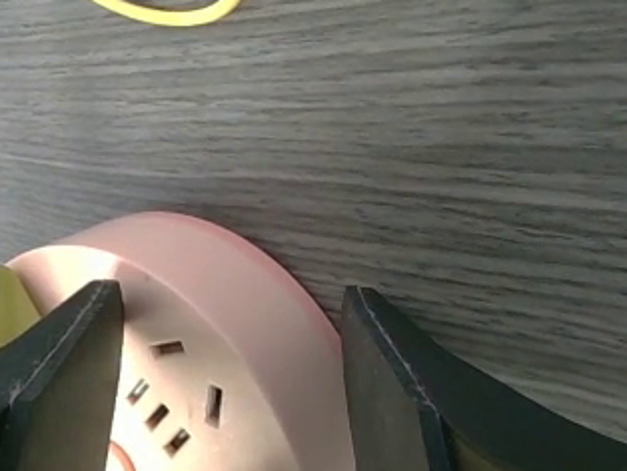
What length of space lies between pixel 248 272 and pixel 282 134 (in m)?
0.03

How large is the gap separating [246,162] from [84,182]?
0.199 feet

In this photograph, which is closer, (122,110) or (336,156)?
(336,156)

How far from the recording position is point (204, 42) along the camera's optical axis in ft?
0.52

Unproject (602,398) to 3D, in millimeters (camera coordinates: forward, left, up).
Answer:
(128, -45, -26)

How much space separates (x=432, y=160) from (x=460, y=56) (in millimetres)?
18

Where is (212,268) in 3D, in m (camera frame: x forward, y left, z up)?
(0.152, 0.020, -0.006)

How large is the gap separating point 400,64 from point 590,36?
32 millimetres

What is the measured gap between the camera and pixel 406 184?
139 millimetres

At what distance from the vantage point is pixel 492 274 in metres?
0.13

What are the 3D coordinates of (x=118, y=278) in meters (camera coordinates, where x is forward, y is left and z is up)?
(0.151, 0.038, -0.008)

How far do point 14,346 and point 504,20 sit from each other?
0.279 ft

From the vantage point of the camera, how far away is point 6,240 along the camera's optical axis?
23.7 cm

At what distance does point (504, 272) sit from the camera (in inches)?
5.20

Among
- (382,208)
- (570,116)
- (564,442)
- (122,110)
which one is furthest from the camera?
(122,110)

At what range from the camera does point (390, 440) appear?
101 mm

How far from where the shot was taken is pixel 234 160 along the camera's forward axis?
164 mm

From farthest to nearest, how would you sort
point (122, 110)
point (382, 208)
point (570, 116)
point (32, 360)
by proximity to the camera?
point (122, 110) > point (382, 208) > point (570, 116) > point (32, 360)

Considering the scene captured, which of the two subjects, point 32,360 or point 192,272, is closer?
point 32,360

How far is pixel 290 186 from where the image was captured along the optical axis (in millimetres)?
156

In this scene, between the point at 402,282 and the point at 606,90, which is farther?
the point at 402,282

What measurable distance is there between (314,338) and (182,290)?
27 mm

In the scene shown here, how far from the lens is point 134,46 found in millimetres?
173
